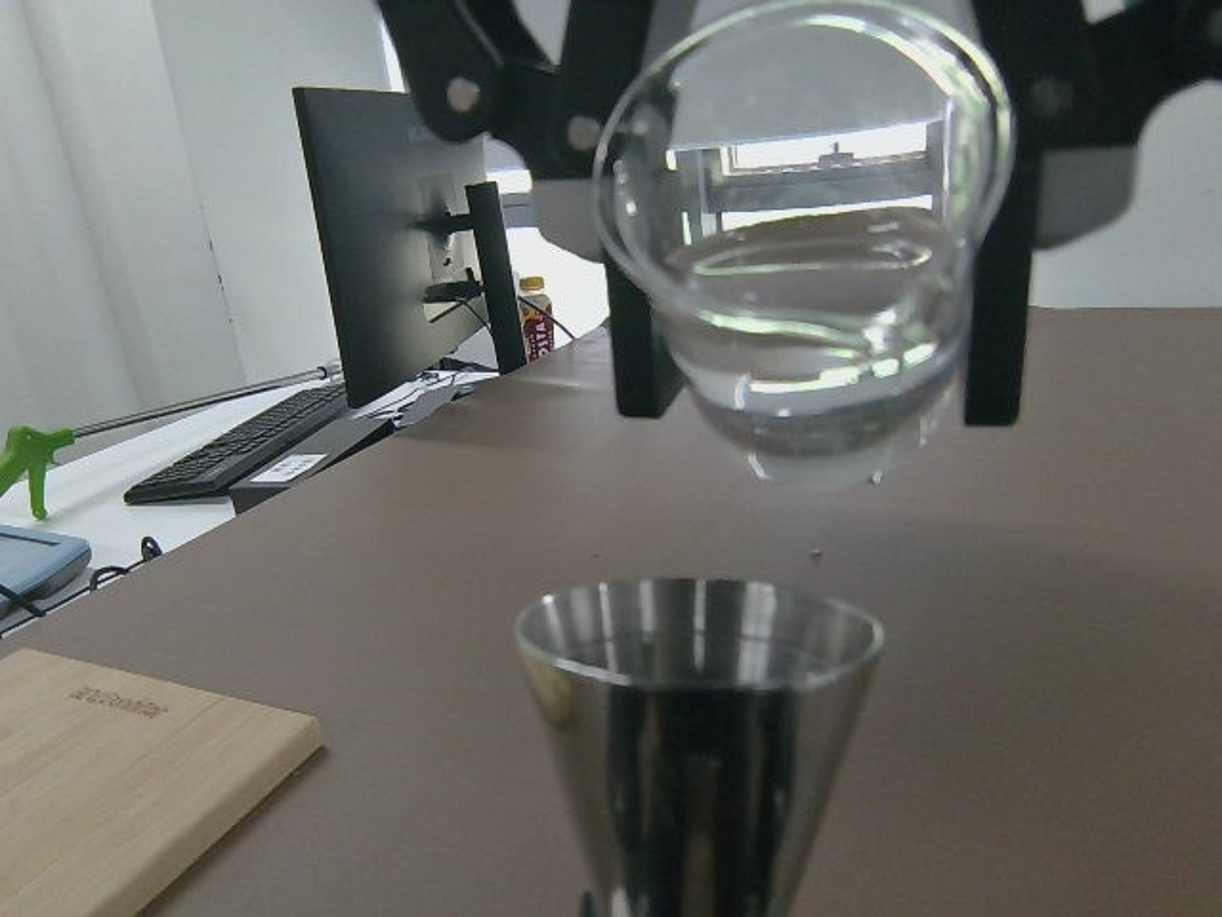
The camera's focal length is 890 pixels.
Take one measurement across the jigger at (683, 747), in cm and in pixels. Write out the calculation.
True span ≈ 3.5 cm
Edge pixels: (552, 747), (842, 747)
Span in pixels = 842 - 552 = 290 px
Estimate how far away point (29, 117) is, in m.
2.165
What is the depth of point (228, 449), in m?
1.212
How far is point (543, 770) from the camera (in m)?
0.413
